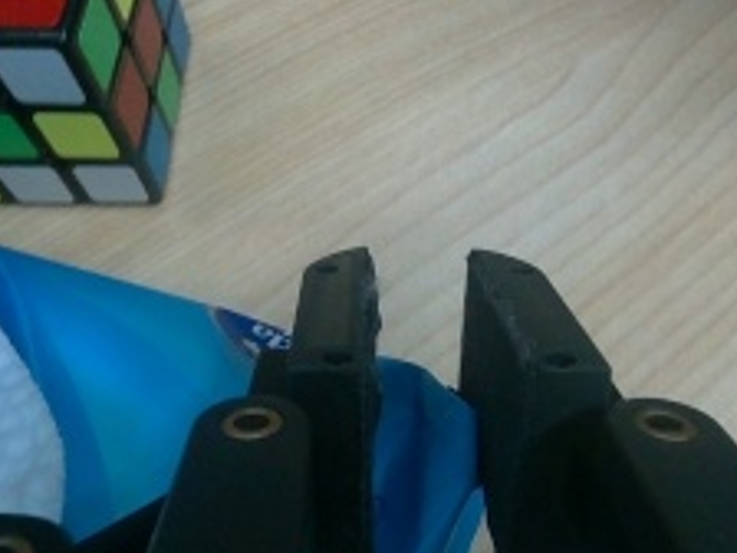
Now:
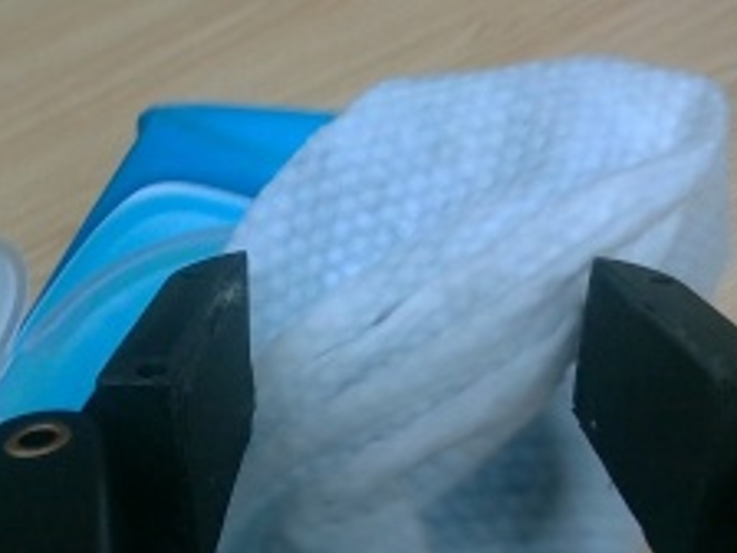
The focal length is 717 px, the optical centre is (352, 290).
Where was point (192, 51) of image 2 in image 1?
out of view
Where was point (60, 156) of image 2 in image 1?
out of view
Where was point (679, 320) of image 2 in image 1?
on the gripper
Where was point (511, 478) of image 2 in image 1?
out of view
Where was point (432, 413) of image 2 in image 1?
out of view
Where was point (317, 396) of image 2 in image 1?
out of view
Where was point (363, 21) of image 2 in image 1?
out of view
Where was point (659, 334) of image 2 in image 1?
on the gripper
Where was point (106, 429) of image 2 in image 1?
on the gripper
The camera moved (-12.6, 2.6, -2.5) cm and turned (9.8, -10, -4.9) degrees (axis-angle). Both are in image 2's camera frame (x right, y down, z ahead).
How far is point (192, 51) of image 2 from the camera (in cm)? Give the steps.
In image 1: out of view, so can't triangulate
Depth by eye ~ 29.6 cm
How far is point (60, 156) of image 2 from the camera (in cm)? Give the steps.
In image 1: out of view, so can't triangulate
Depth by eye ~ 26.9 cm
